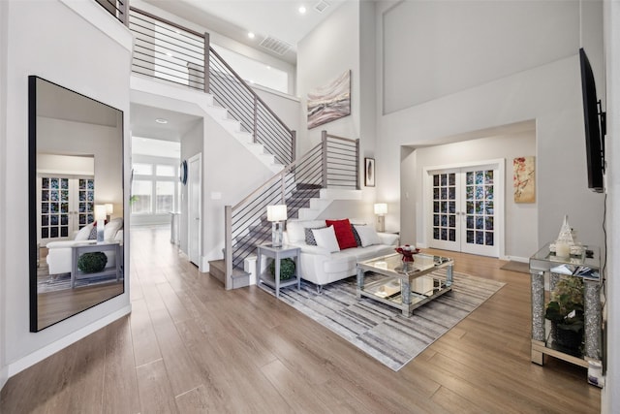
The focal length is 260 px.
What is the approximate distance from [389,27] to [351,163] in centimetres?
298

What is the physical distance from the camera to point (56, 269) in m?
2.07

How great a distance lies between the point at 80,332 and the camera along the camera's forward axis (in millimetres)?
2221

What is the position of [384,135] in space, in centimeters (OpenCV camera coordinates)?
(158, -153, 557)

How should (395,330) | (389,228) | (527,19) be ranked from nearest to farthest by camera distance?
(395,330)
(527,19)
(389,228)

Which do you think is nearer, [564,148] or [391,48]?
[564,148]

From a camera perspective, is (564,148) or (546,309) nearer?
(546,309)

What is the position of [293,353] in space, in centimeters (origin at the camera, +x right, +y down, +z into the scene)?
(-13, 114, 203)

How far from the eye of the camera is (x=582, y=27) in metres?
3.07

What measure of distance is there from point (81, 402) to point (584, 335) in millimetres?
3265

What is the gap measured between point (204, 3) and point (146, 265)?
5.61m

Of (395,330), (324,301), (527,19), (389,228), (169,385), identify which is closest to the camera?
(169,385)

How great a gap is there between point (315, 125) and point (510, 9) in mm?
3908

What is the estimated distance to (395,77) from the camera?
5.45m

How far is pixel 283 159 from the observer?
606 centimetres

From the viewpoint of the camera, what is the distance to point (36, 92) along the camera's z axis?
1893 millimetres

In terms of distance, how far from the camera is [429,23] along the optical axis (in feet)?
16.0

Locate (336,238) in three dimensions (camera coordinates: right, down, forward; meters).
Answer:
(0.41, 0.47, 3.97)

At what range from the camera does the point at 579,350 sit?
1.80 meters

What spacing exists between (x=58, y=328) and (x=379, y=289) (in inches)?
120

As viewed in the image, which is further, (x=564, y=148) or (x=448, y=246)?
(x=448, y=246)

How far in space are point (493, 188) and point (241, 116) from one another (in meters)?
5.44

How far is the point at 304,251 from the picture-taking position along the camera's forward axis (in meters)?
3.59
